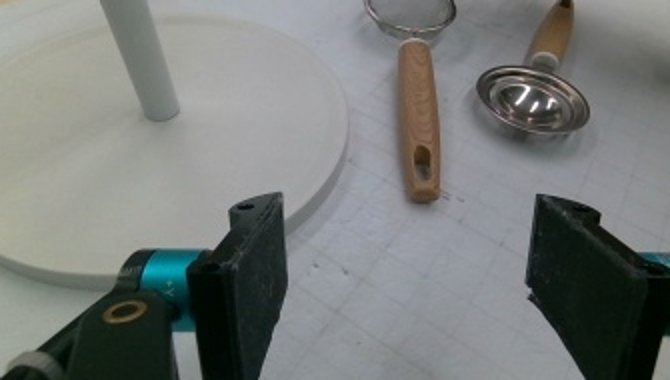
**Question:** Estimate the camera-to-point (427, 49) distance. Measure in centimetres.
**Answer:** Roughly 29.0 cm from the viewpoint.

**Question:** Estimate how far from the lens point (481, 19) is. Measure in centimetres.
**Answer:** 36.5 cm or so.

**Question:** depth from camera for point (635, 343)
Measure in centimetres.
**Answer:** Estimated at 6.6 cm.

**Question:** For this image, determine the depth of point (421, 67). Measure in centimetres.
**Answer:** Maybe 27.6 cm.

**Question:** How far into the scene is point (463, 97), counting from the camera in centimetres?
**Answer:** Maybe 29.4 cm.

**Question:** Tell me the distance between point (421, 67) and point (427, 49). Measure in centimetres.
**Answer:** Somewhere around 2.3 cm.

